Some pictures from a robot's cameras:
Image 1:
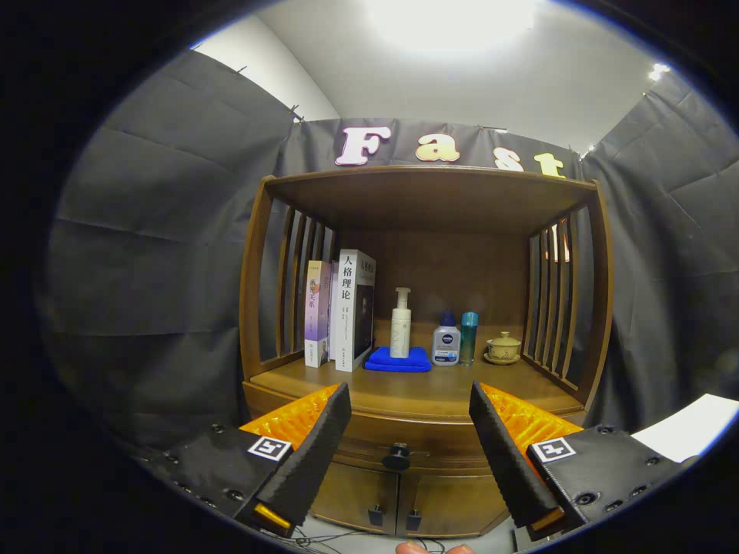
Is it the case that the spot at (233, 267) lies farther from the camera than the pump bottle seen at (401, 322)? Yes
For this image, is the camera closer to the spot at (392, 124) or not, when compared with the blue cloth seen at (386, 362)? No
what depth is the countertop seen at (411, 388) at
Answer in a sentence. It's about 14.9 inches away.
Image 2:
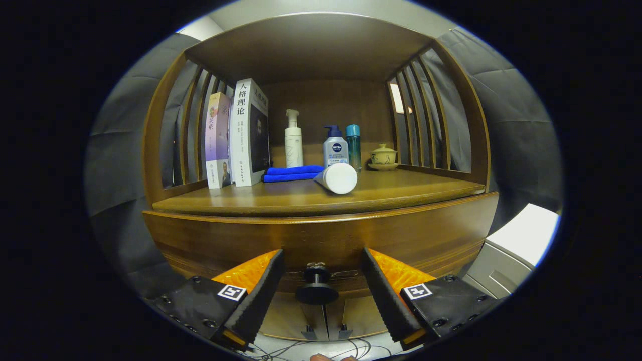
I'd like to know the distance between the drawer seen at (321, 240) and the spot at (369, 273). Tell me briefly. 2.1 inches or so.
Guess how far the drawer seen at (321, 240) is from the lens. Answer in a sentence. The camera is 5.4 inches from the drawer seen at (321, 240).
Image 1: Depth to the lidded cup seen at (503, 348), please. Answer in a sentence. The lidded cup seen at (503, 348) sits about 18.6 inches away.
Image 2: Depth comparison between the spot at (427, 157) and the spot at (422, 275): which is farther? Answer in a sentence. The more distant is the spot at (427, 157).
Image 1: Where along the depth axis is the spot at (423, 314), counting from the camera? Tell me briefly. Depth: 24.6 inches.
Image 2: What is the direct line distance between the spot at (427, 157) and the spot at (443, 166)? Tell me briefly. About 2.8 inches, straight-line.
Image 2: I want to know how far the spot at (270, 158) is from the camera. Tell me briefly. Depth: 18.4 inches.
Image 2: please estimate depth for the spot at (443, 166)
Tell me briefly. Somewhere near 11.2 inches.
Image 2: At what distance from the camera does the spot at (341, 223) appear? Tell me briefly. Roughly 5.4 inches.
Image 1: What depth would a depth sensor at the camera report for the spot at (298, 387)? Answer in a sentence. I'd say 14.3 inches.
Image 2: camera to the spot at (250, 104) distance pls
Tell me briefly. 10.7 inches, roughly.
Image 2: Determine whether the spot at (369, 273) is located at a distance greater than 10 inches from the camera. No
